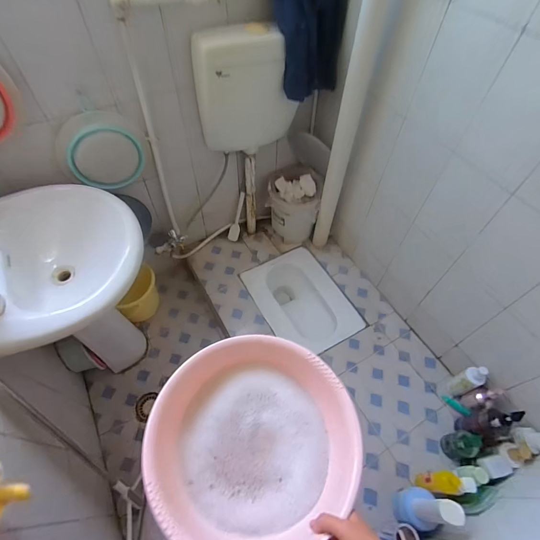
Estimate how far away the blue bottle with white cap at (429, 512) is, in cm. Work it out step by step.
Edge pixels: (393, 498), (462, 526)
Actual size ≈ 21.3 cm
Apparent size = √((462 - 393)² + (526 - 498)²) = 74 px
Focal length ≈ 320 px
Distance = focal length × actual size / apparent size = 320 × 21.3 / 74 = 92.1 cm
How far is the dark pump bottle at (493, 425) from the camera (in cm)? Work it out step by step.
Edge pixels: (456, 419), (520, 422)
Actual size ≈ 20.7 cm
Apparent size = √((520 - 456)² + (422 - 419)²) = 64 px
Distance = focal length × actual size / apparent size = 320 × 20.7 / 64 = 103.5 cm
